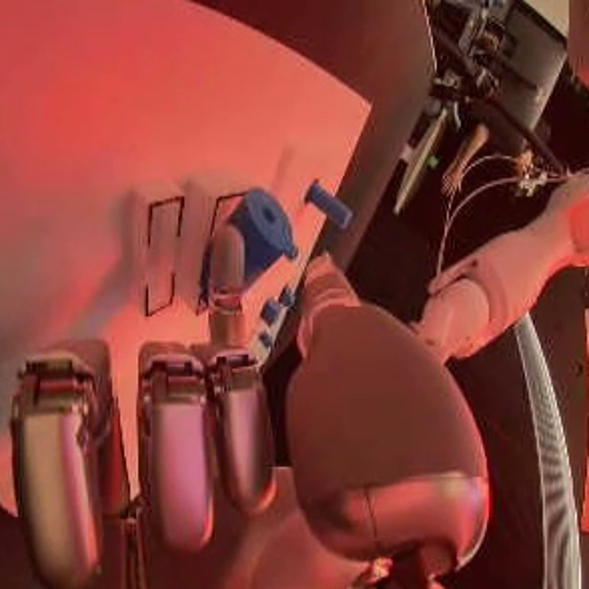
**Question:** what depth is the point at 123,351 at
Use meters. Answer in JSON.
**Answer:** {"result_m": 0.140}

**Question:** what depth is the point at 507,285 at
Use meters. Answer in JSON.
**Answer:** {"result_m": 0.344}

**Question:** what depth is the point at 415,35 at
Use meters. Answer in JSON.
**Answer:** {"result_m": 0.295}

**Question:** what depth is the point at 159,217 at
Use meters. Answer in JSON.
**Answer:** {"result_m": 0.108}

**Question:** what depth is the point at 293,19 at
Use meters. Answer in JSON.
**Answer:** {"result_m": 0.126}

